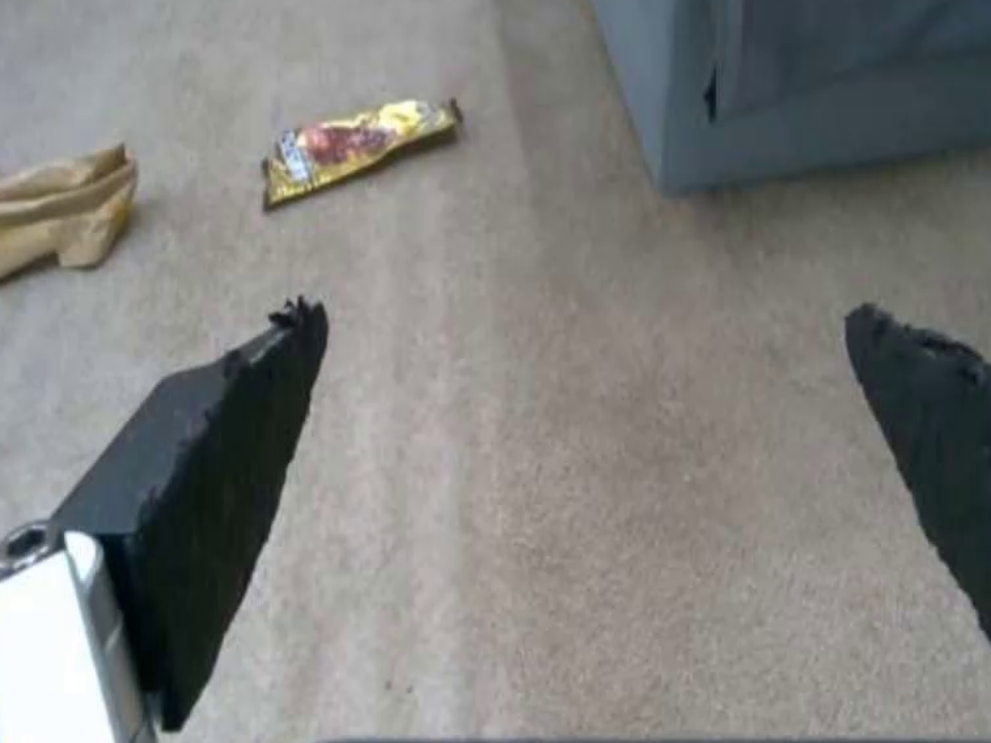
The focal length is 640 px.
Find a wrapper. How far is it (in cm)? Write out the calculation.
Location: (359, 148)
Edge pixels: (262, 176), (456, 105)
Apparent span = sqrt((456 - 262)^2 + (176 - 105)^2) = 207 px
Actual span: about 20.1 cm
Distance from the camera = focal length * actual span / apparent span = 640 * 20.1 / 207 = 62.1 cm
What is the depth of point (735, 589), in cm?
39.7
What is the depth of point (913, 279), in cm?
52.5
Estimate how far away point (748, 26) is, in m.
0.407
